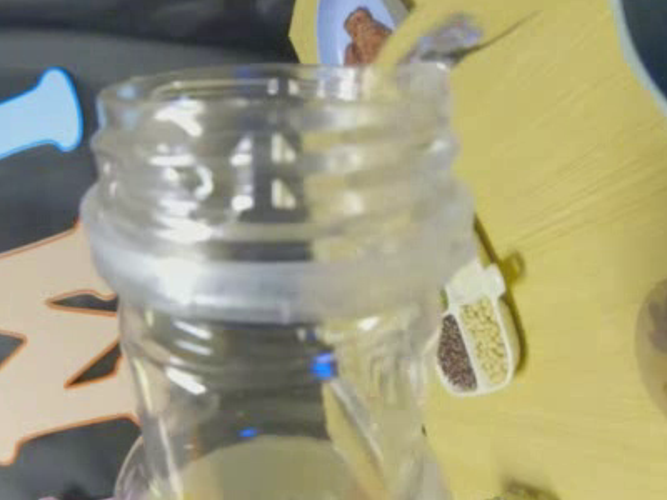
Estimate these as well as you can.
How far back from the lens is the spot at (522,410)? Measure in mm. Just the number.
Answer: 395
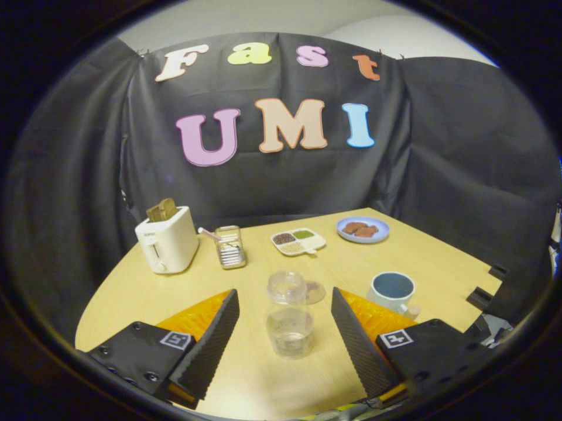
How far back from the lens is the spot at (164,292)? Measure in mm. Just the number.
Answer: 360
